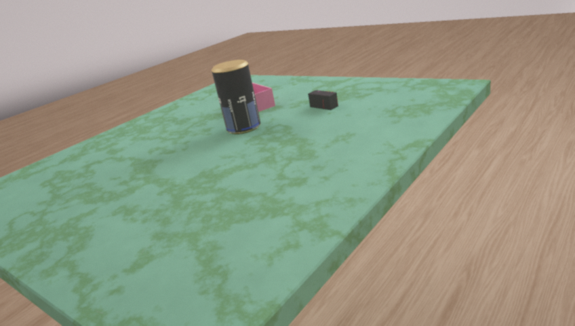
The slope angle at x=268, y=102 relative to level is 90°.
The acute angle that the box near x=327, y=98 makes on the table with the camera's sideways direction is 46°.
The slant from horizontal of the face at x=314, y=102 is 90°.
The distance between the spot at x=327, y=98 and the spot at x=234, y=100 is 18 centimeters.
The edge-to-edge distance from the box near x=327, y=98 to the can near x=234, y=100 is 11 centimeters.
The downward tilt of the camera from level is 25°.
